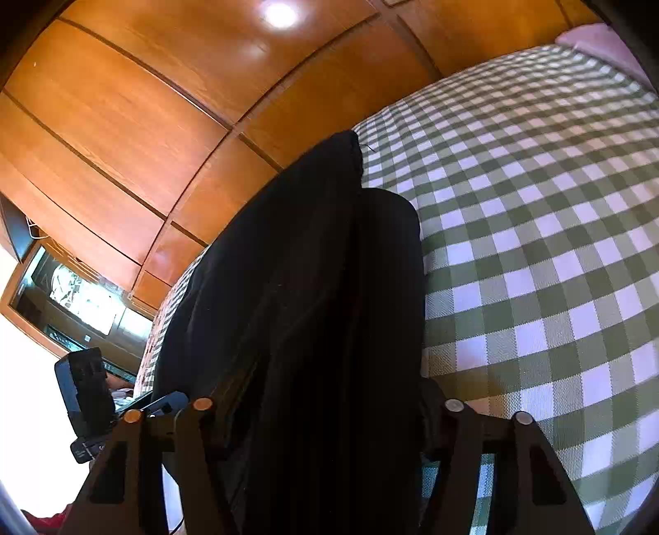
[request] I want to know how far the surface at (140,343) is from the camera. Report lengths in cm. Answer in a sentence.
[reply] The surface at (140,343) has a depth from the camera of 296.4 cm.
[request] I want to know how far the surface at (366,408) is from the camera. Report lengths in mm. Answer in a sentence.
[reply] Along the camera's viewing axis, the surface at (366,408) is 88 mm out.
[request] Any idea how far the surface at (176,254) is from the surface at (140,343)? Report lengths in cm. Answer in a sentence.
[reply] Measured in 3D, the distance from the surface at (176,254) to the surface at (140,343) is 329.9 cm.
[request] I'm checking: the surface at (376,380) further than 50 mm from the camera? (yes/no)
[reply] yes
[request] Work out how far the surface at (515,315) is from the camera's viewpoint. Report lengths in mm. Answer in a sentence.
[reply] The depth of the surface at (515,315) is 92 mm.
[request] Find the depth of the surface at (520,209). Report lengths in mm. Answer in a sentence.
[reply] The camera is separated from the surface at (520,209) by 114 mm.
